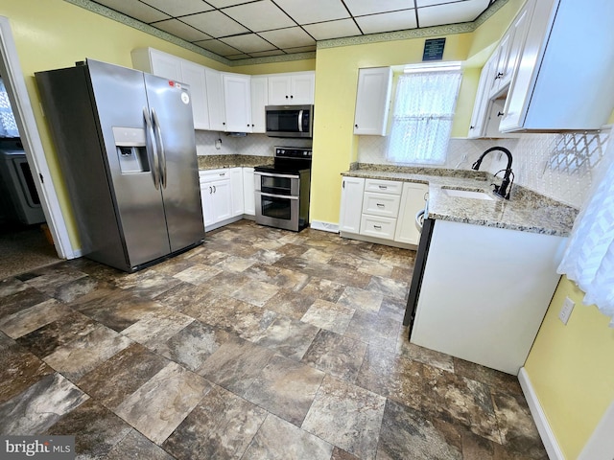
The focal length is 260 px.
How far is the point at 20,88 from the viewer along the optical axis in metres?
2.29

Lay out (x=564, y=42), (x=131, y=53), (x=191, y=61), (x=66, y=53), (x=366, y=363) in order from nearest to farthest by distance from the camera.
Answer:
(x=564, y=42)
(x=366, y=363)
(x=66, y=53)
(x=131, y=53)
(x=191, y=61)

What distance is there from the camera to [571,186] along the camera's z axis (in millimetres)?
1459

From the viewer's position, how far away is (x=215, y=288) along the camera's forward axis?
2.40 metres

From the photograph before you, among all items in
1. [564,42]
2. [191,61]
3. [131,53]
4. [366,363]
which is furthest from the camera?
[191,61]

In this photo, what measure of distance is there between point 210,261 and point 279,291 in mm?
1033

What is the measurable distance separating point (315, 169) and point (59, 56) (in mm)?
2952

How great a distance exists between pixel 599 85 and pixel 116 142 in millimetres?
3193

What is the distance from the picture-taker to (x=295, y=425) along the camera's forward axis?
126 centimetres

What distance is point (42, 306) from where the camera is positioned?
6.74 feet

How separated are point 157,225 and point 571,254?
3.15m

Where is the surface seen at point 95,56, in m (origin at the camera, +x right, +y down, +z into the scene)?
(-2.21, -1.82, 2.70)

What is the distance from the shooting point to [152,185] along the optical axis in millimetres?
2574

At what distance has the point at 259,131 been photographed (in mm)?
4168

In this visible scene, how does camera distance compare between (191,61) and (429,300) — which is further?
(191,61)

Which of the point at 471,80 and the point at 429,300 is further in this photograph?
the point at 471,80

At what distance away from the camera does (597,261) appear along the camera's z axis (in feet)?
3.16

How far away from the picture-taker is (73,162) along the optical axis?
246cm

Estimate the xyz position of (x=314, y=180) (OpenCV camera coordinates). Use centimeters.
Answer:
(11, -75, 391)

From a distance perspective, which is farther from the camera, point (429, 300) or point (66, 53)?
point (66, 53)

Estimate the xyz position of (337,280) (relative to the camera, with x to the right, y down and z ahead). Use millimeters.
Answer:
(307, 512, 2619)

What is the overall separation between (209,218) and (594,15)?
3822mm

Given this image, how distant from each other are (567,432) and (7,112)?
6.46 m
